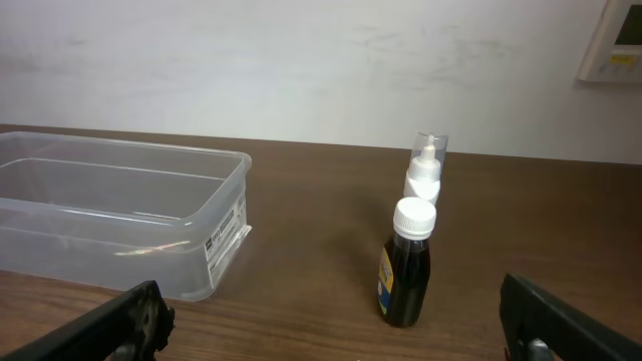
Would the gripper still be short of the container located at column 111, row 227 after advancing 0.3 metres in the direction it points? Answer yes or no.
No
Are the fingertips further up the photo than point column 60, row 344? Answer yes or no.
Yes
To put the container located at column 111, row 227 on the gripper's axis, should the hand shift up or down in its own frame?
Down
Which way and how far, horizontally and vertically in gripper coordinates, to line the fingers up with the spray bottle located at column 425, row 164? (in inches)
Right by 3.8 inches, down by 1.6 inches
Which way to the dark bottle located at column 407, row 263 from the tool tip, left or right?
Right
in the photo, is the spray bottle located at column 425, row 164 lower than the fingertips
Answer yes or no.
No
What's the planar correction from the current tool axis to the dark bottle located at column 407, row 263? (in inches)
Right by 2.7 inches, down by 3.6 inches
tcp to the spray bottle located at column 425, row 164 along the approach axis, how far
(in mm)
206 millimetres
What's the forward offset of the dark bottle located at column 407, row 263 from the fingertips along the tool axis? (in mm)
128 millimetres
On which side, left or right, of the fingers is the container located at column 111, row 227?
Left
